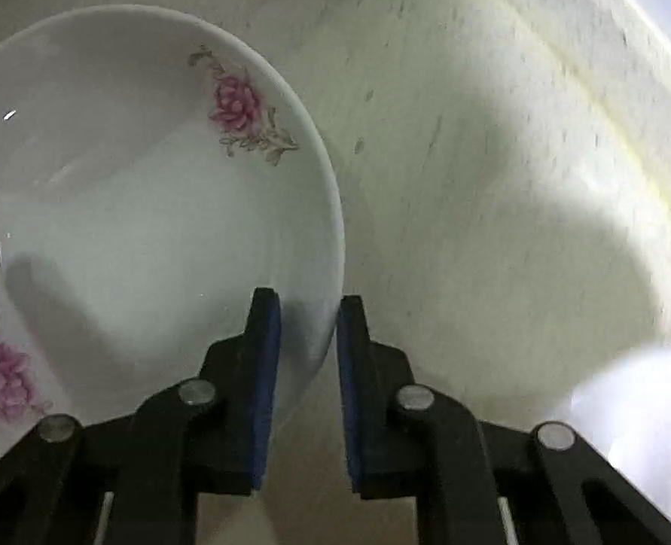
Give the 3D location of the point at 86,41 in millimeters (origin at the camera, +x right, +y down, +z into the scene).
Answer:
(-76, -68, 113)

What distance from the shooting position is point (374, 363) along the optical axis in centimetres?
9.4

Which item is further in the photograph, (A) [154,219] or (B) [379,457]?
(A) [154,219]

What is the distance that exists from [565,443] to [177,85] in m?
0.137

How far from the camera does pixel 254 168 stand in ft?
0.444

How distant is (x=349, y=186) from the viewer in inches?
5.95

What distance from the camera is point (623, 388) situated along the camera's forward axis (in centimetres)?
15.8

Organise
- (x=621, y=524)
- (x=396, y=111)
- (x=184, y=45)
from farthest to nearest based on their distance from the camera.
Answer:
(x=396, y=111) → (x=184, y=45) → (x=621, y=524)

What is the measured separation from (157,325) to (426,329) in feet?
0.283

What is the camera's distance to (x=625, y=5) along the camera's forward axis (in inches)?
5.37

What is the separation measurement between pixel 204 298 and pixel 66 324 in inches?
1.96

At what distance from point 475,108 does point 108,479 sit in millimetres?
164

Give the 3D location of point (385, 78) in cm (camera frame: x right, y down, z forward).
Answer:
(1.9, -6.9, 15.6)

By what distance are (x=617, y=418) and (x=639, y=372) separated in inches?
0.85

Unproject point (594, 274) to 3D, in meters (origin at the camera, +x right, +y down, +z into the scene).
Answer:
(0.102, 0.004, 0.163)

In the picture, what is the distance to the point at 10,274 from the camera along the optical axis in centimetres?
13.1

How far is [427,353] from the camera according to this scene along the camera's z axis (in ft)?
0.492

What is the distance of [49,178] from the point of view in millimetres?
131

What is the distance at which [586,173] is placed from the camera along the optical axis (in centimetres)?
16.7

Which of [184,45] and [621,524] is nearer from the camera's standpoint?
[621,524]

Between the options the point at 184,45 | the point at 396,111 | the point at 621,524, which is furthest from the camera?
the point at 396,111

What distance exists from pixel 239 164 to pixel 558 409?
14.1 centimetres
